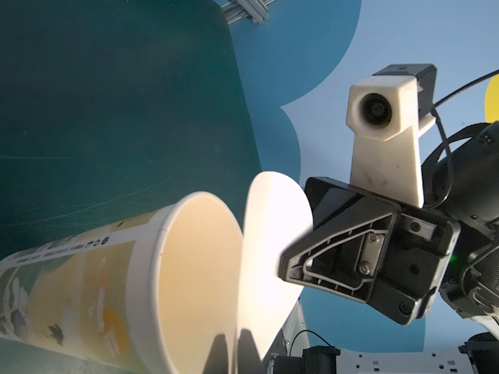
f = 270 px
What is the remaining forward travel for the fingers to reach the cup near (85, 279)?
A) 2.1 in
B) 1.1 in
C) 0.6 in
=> B
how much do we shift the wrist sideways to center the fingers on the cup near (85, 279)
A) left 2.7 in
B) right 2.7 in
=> A
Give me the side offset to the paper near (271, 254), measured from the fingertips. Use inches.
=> right 0.7 in
